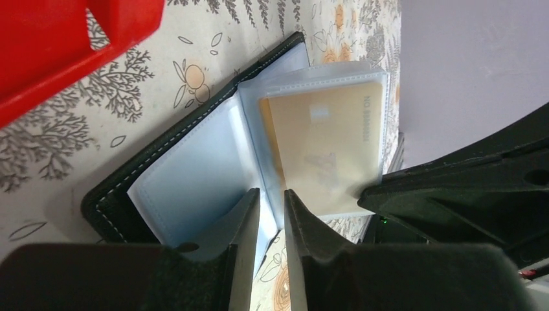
### Is the pointing axis of your fingers within 1.7 centimetres of the gold card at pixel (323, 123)? True or false?
false

### from the fingertips, is the red tray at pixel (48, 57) under 20 centimetres away
True or false?
true

### How much does the wrist need to advance for the fingertips to be even with the gold card?
about 1.6 centimetres

